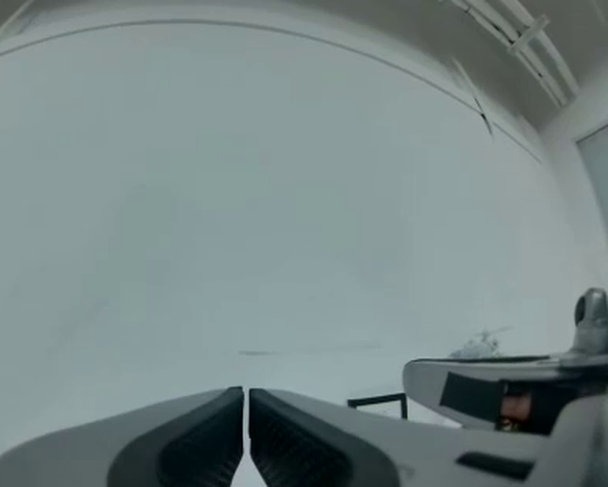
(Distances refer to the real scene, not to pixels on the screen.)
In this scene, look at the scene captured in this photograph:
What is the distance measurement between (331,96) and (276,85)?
19.0cm

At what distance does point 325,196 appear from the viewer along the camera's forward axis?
629mm

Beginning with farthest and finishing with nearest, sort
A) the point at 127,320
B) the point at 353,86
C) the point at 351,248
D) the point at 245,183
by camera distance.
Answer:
the point at 353,86, the point at 351,248, the point at 245,183, the point at 127,320

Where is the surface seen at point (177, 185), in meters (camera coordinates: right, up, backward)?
(-0.287, 0.144, -0.497)

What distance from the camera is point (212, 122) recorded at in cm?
58.2

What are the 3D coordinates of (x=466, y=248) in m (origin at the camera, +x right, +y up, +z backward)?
(0.572, -0.005, -0.795)

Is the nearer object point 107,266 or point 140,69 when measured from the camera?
point 107,266

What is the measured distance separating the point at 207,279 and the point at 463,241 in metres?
0.835

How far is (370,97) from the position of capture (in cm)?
85.2

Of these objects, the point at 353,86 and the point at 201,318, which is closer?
the point at 201,318

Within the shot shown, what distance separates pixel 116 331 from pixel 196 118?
0.576m

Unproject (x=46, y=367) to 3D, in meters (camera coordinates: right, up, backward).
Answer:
(-0.529, -0.254, -0.267)

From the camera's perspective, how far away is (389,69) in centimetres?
99.8

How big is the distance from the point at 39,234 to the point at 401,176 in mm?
1027

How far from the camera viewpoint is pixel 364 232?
64.0cm

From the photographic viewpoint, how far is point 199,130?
56.2 centimetres

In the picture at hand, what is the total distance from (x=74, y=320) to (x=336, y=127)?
870 mm

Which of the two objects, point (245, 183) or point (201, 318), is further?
point (245, 183)

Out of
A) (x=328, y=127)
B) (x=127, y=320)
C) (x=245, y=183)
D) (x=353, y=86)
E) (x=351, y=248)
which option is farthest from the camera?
(x=353, y=86)

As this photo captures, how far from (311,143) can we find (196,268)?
0.470 meters

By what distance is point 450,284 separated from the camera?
0.716 m

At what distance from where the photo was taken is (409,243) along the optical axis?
27.22 inches

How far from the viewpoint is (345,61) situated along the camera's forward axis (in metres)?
0.892
